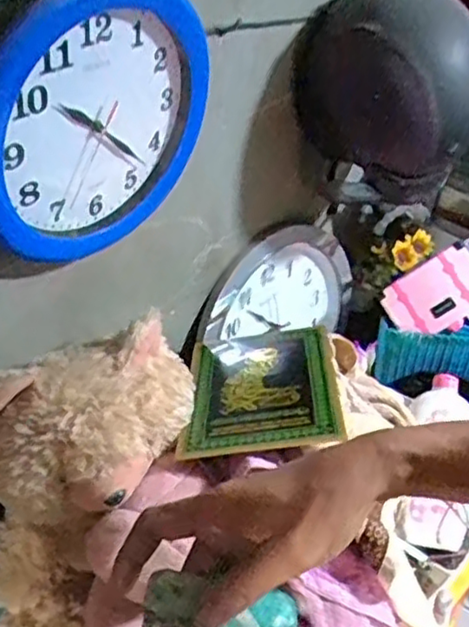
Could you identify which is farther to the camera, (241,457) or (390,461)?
(241,457)

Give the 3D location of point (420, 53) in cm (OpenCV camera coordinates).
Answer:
(23.9, -33.4, 89.8)

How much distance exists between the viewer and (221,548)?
1.145 ft

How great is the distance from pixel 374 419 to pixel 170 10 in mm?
526

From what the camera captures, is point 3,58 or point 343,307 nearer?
point 3,58

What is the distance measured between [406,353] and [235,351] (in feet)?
1.008

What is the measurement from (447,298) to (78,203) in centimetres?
70.6

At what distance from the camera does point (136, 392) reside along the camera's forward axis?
769 mm

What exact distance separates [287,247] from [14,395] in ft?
1.840

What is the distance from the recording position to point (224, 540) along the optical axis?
13.69 inches

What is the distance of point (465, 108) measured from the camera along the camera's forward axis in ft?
3.326

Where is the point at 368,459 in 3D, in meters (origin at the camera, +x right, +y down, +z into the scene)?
(0.067, 0.073, 0.342)

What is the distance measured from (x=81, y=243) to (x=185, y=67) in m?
0.216

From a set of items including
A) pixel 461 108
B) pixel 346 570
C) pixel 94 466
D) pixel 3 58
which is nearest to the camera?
pixel 3 58

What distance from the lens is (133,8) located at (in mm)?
635

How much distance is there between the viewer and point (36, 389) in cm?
74.0

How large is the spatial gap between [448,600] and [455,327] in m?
0.463

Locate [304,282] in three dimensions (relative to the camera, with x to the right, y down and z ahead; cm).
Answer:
(12.3, -5.3, 120.4)

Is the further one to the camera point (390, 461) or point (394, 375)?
point (394, 375)

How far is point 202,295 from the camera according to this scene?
101.4 centimetres

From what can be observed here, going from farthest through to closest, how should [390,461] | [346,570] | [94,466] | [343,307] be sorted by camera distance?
[343,307]
[346,570]
[94,466]
[390,461]

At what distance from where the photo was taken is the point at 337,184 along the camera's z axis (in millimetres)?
1095

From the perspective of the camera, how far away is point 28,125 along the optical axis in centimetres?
62.4
